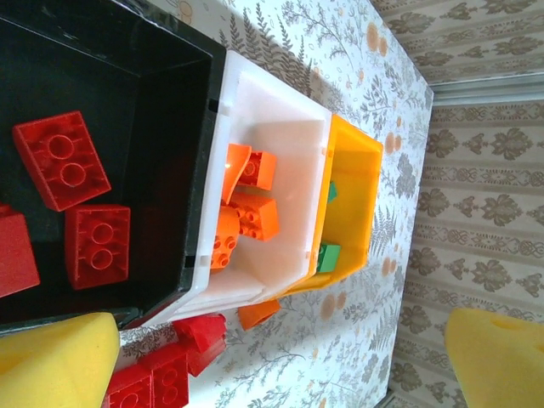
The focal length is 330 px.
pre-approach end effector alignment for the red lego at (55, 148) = 12.1 centimeters left; 2.2 centimeters up.
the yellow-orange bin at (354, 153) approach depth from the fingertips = 29.5 centimeters.
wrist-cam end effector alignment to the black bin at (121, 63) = 10.0 centimeters left; 6.1 centimeters up.
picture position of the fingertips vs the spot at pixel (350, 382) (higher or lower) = Higher.
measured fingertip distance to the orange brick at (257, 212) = 18.1 centimeters.
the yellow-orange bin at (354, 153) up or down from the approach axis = Down.
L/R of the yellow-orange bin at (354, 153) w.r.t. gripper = Right.
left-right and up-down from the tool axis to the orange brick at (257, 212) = 1.6 centimeters left; 5.2 centimeters down.
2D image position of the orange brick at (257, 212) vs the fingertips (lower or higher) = Higher.
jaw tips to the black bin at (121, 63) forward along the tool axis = 15.9 centimeters.
